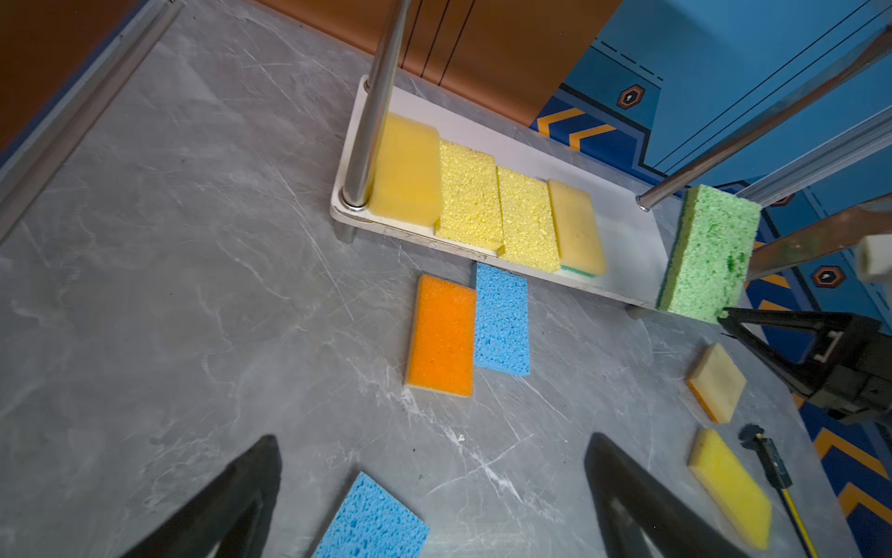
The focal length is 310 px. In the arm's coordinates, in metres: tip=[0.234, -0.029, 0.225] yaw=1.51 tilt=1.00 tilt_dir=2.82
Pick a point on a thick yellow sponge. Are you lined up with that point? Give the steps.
Thick yellow sponge: at (468, 222)
Spot straight below the gripper: (336, 453)
Offset right in the picture ≈ 0.098 m
Offset up in the picture ≈ 0.201 m
Picture right, in the arm's axes = (cos(yaw), sin(yaw)) = (cos(1.51), sin(1.51)) = (0.061, 0.998)
Picture up, in the arm's axes = (-sin(yaw), cos(yaw)) = (-0.998, 0.061)
Move = offset right × picture right + offset up × picture up = 0.098 × (0.061, 0.998) + 0.201 × (-0.998, 0.061) = (-0.195, 0.110) m
New position = tip + move = (0.234, -0.029) + (-0.195, 0.110) = (0.039, 0.081) m
Distance to move = √((-0.195)² + 0.110²) = 0.224 m
Lined up (within 0.02 m)? 0.224 ≥ 0.02, so no
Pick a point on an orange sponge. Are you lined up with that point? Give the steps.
Orange sponge: at (441, 351)
Spot straight below the gripper: (336, 453)
Offset right in the picture ≈ 0.092 m
Offset up in the picture ≈ 0.087 m
Picture right, in the arm's axes = (cos(yaw), sin(yaw)) = (cos(1.51), sin(1.51)) = (0.061, 0.998)
Picture up, in the arm's axes = (-sin(yaw), cos(yaw)) = (-0.998, 0.061)
Move = offset right × picture right + offset up × picture up = 0.092 × (0.061, 0.998) + 0.087 × (-0.998, 0.061) = (-0.081, 0.097) m
New position = tip + move = (0.234, -0.029) + (-0.081, 0.097) = (0.153, 0.068) m
Distance to move = √((-0.081)² + 0.097²) = 0.126 m
Lined up (within 0.02 m)? 0.126 ≥ 0.02, so no
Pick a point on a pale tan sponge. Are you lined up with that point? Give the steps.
Pale tan sponge: at (407, 198)
Spot straight below the gripper: (336, 453)
Offset right in the picture ≈ 0.027 m
Offset up in the picture ≈ 0.201 m
Picture right, in the arm's axes = (cos(yaw), sin(yaw)) = (cos(1.51), sin(1.51)) = (0.061, 0.998)
Picture up, in the arm's axes = (-sin(yaw), cos(yaw)) = (-0.998, 0.061)
Move = offset right × picture right + offset up × picture up = 0.027 × (0.061, 0.998) + 0.201 × (-0.998, 0.061) = (-0.199, 0.039) m
New position = tip + move = (0.234, -0.029) + (-0.199, 0.039) = (0.035, 0.010) m
Distance to move = √((-0.199)² + 0.039²) = 0.203 m
Lined up (within 0.02 m)? 0.203 ≥ 0.02, so no
